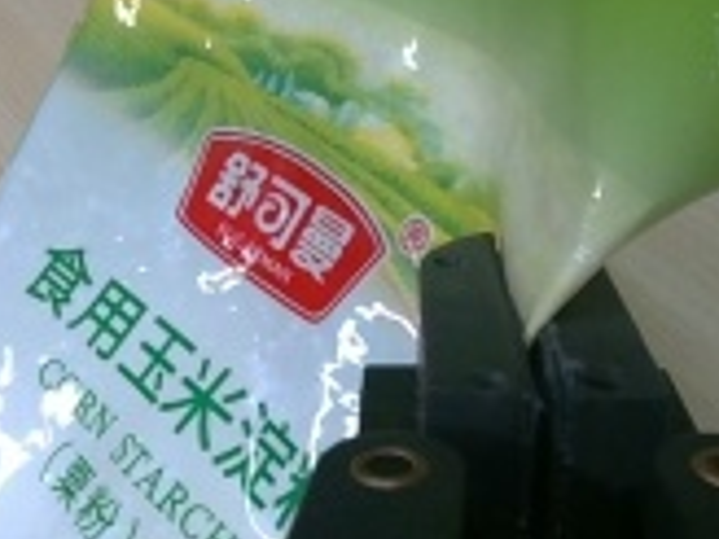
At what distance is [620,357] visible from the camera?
0.08 meters

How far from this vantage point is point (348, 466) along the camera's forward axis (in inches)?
2.83

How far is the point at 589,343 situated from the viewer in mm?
83

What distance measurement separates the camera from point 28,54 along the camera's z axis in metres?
0.27

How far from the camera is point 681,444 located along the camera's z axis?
0.07 metres

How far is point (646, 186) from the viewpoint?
89 mm

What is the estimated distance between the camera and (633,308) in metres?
0.16

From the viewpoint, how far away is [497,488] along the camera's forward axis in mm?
79

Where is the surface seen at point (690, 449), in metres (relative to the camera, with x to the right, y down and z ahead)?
(0.026, 0.014, 0.072)

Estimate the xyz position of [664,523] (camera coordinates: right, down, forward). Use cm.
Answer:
(2.2, 1.8, 6.8)

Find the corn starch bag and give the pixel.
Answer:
(217, 370)

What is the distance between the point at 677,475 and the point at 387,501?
0.02m
